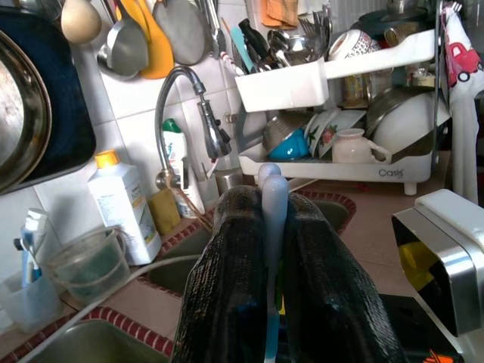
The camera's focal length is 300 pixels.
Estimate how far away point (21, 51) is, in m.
0.44
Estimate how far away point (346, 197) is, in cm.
70.3
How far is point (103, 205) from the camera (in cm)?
55.7
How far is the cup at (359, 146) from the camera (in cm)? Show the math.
True size ~ 10.2 cm
Endpoints: (333, 146), (380, 146)
Size in pixels = 380 - 333 = 47 px
Depth = focal length * true size / size in pixels = 300 * 10.2 / 47 = 65.1 cm
